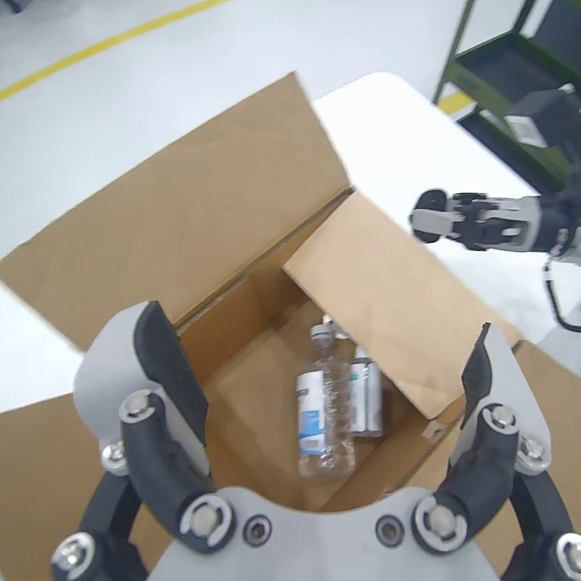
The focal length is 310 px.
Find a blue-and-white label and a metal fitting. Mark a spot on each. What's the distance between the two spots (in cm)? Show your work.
Blue-and-white label: pixel (309, 383), depth: about 37.4 cm
Metal fitting: pixel (576, 558), depth: about 5.9 cm
Gap across the image: about 8.1 cm
Depth gap = 37.4 - 5.9 = 31.5 cm
Straight-line distance = sqrt(gap across the image^2 + depth gap^2) = sqrt(8.1^2 + 31.5^2) = 32.5 cm
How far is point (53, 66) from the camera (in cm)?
147.4
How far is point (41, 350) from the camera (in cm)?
42.3
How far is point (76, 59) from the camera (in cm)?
149.9
